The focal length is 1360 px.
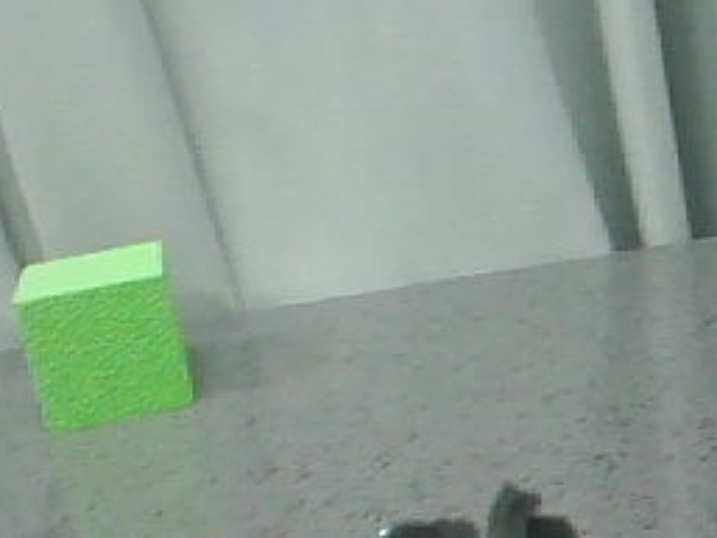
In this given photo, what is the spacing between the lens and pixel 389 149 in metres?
0.70

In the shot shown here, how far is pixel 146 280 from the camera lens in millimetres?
576

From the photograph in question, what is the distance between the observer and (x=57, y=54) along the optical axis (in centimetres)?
67.4

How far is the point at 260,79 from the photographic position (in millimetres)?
702

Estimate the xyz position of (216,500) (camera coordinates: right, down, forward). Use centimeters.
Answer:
(-5.0, 8.3, 49.3)

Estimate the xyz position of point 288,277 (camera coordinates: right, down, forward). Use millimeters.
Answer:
(-36, 4, 723)

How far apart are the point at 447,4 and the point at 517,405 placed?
23.6cm

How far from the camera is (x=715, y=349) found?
0.55 meters

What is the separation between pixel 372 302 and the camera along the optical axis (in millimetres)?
694

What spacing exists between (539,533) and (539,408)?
1.374 ft

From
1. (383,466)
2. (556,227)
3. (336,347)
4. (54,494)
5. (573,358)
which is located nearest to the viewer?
(383,466)

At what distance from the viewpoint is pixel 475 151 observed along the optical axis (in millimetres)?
696

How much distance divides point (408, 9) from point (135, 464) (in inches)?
10.72

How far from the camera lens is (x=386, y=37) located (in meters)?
0.69

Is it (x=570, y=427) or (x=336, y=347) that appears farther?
(x=336, y=347)

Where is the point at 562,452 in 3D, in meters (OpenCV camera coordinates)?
(0.072, 0.065, 0.481)

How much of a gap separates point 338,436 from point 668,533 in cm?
15.9

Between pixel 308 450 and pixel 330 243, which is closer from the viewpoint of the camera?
pixel 308 450

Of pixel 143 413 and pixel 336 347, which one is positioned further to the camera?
pixel 336 347

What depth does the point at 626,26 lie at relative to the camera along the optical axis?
0.68 meters

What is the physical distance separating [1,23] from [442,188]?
22.6 centimetres

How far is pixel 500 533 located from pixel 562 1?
2.007 feet

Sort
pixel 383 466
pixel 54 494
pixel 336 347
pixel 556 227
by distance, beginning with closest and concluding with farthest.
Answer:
pixel 383 466
pixel 54 494
pixel 336 347
pixel 556 227
